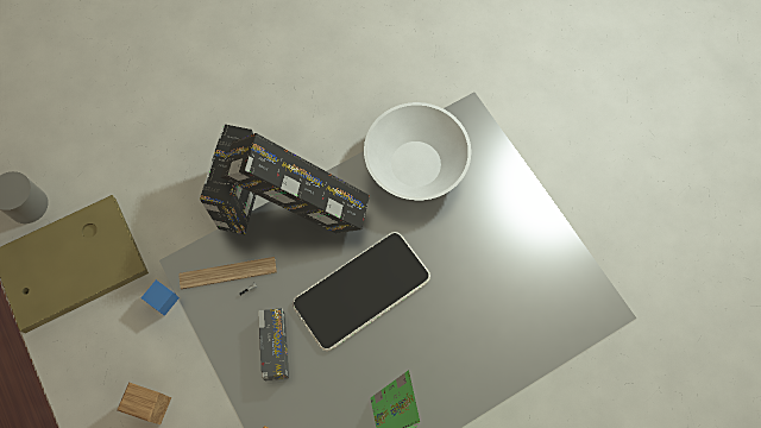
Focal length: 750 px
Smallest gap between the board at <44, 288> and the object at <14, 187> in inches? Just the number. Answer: 0.7
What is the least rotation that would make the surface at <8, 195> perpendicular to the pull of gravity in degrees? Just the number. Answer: 0
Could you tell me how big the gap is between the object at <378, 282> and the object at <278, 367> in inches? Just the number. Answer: 0.4
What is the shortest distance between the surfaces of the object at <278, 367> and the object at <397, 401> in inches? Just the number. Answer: 3.6
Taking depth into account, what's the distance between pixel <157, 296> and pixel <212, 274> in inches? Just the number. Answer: 2.6
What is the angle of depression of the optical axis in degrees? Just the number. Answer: 70
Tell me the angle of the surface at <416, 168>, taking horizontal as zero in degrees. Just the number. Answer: 0
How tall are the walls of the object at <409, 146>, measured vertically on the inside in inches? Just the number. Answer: 1.6
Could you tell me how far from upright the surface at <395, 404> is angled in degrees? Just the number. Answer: 13
